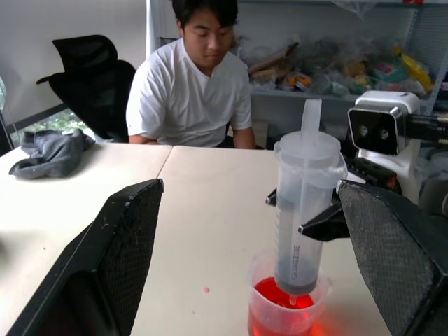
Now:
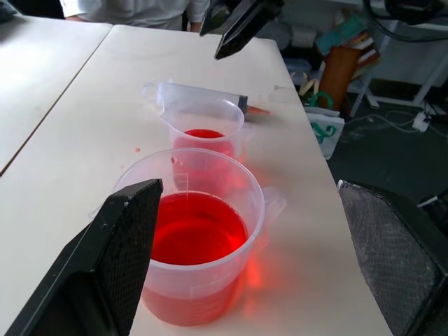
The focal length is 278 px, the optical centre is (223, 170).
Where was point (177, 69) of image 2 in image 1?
[234, 191]
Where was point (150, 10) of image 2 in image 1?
[199, 124]
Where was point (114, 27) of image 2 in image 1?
[173, 148]
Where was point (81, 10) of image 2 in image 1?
[143, 130]
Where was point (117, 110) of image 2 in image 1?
[184, 241]
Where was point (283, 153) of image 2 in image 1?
[357, 292]
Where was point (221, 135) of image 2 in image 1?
hidden
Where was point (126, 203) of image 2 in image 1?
on the gripper
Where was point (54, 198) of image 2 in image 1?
out of view
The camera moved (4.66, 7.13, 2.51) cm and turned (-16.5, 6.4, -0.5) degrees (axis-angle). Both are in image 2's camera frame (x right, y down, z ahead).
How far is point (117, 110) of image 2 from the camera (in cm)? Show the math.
Match in image 1: (184, 241)
Lens distortion: small
With the camera's turn undone = (184, 241) rotated by (16.5, -6.4, 0.5) degrees = (153, 160)
Disparity in y = 160 − 110 = 50 px
Pixels from centre = 160 − 170 = -10 px
Depth = (focal length × move down − pixels from centre × move ahead) / disparity = (278 × 7.13 − (-10) × 2.51) / 50 = (1982.14 − (-25.1)) / 50 = 2007.24 / 50 = 40.1 cm
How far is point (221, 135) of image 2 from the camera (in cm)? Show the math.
Match in image 1: hidden, so can't triangulate
Estimated depth ≈ 29.2 cm
